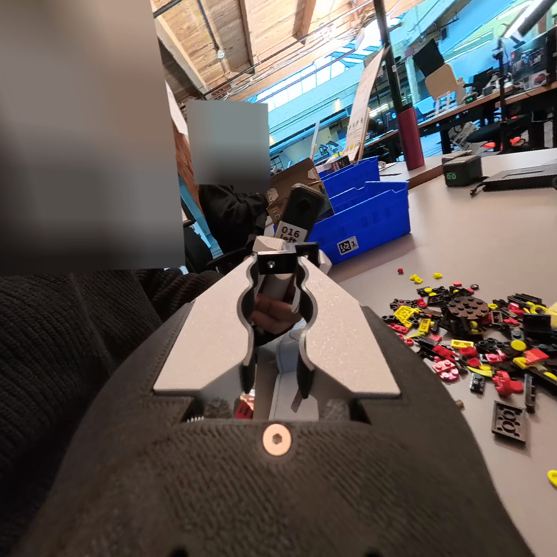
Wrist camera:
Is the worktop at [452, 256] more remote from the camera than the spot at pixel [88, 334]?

Yes

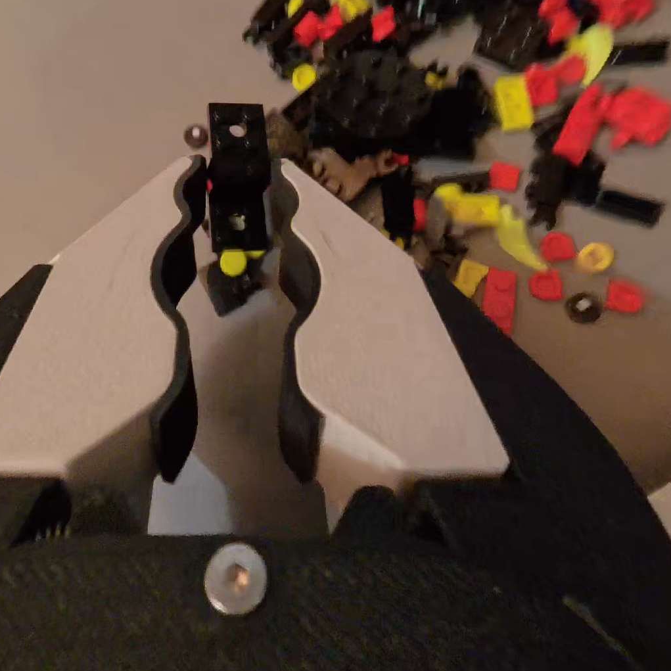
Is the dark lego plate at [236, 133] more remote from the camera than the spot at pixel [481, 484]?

Yes

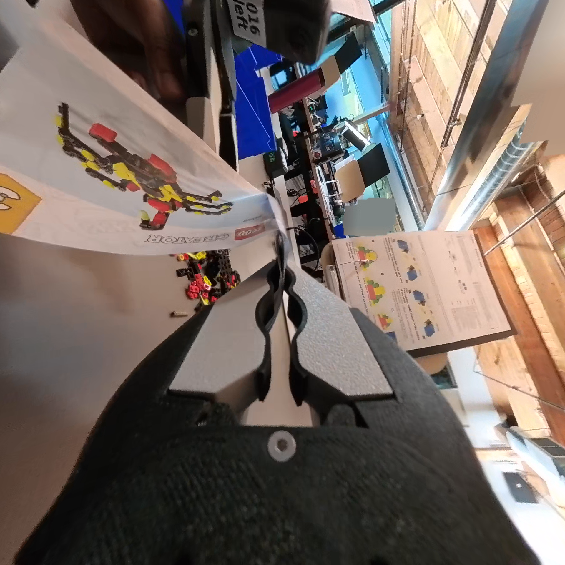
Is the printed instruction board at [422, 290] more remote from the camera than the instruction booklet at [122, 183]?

Yes

